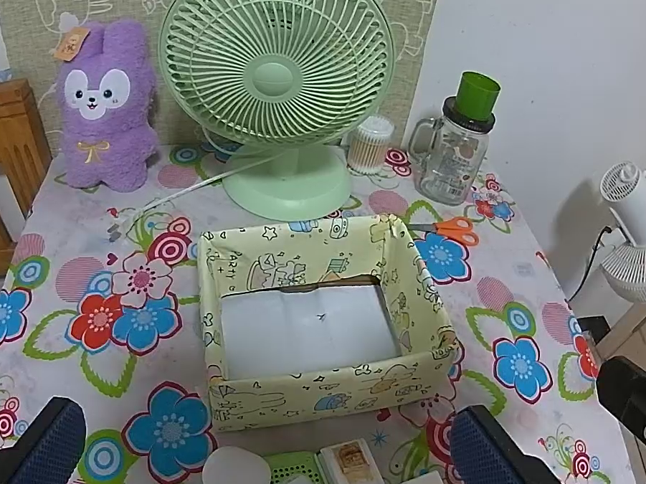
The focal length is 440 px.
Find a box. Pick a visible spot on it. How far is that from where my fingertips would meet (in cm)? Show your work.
Where the fingertips would meet: at (263, 389), depth ≈ 13.1 cm
Box: at (366, 249), depth ≈ 43.1 cm
Forward = object depth − fingertip depth = 43.1 − 13.1 = 30.0 cm
Right of the fingertips ≈ 10.1 cm
Down from the fingertips ≈ -6.1 cm
Distance = √(forward² + right² + down²) = √(30.0² + 10.1² + (-6.1)²) = 32.2 cm
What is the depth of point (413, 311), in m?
0.387
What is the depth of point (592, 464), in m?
0.342
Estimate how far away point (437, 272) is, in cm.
50.3
